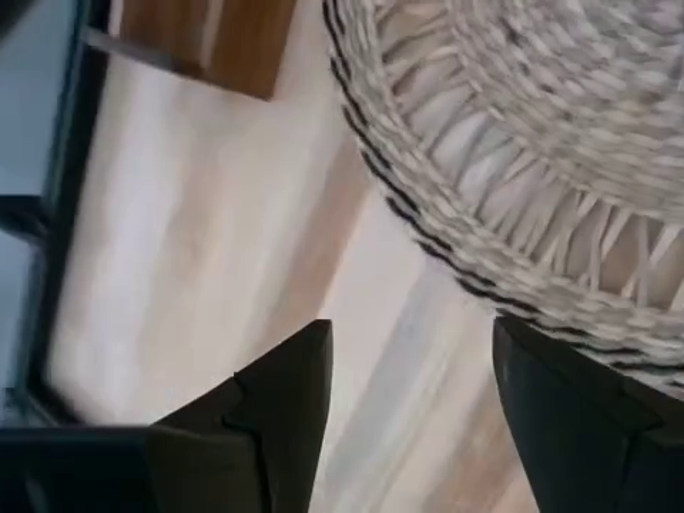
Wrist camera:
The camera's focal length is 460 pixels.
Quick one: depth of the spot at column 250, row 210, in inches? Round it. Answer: about 11 in
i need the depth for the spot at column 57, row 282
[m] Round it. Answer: about 0.39 m
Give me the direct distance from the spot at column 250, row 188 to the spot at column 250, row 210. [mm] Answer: about 13 mm
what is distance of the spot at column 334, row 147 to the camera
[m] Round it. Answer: about 0.25 m
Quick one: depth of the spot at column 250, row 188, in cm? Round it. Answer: about 28 cm
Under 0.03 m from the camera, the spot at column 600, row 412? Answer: no
